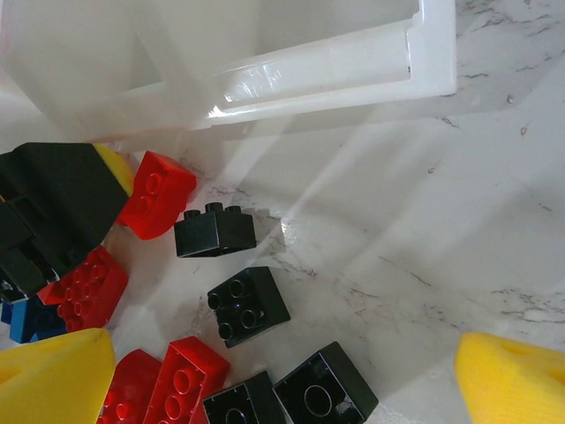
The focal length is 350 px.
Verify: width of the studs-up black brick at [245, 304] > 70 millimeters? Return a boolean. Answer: false
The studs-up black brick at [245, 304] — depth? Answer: ~0.174 meters
